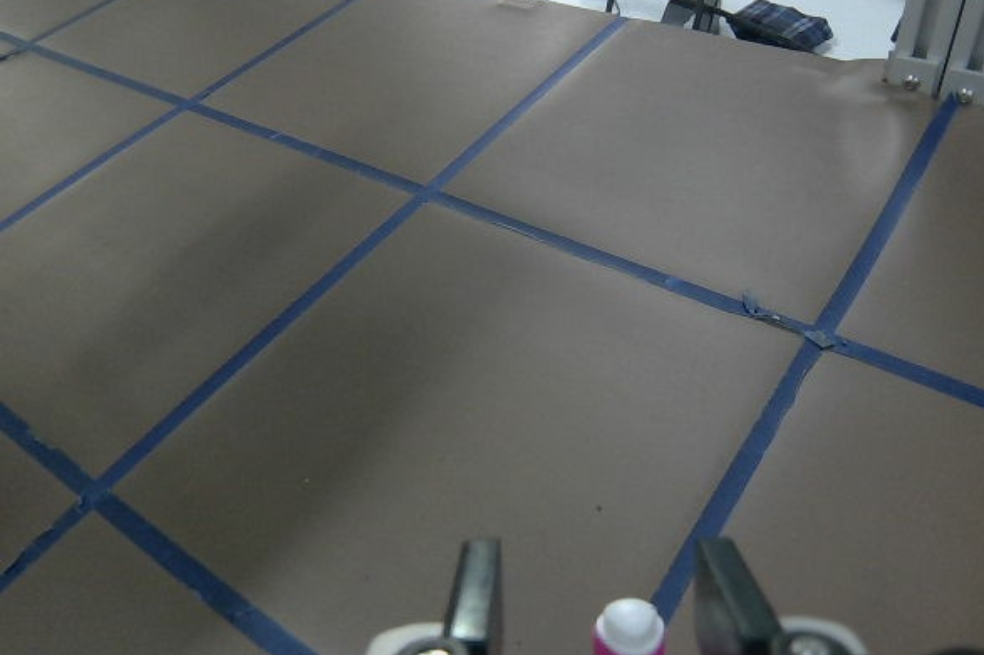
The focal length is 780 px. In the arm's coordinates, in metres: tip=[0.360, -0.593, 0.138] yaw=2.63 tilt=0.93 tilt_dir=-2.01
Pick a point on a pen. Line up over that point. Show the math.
Pen: at (627, 645)
Where the gripper would land: (600, 609)
Gap right in the image ~ 0.005 m
Gap up in the image ~ -0.007 m
Image right, in the arm's axes = (cos(yaw), sin(yaw)) = (cos(2.63), sin(2.63)) = (-0.872, 0.490)
Image up, in the arm's axes = (-sin(yaw), cos(yaw)) = (-0.490, -0.872)
Move = gap right * image right + gap up * image up = 0.005 * (-0.872, 0.490) + (-0.007) * (-0.490, -0.872) = (-0.001, 0.009) m
New position = tip + move = (0.360, -0.593) + (-0.001, 0.009) = (0.359, -0.584) m
Length of the move = sqrt((-0.001)**2 + 0.009**2) = 0.009 m
Lined up before the move (within 0.02 m)? 0.009 < 0.02, so yes
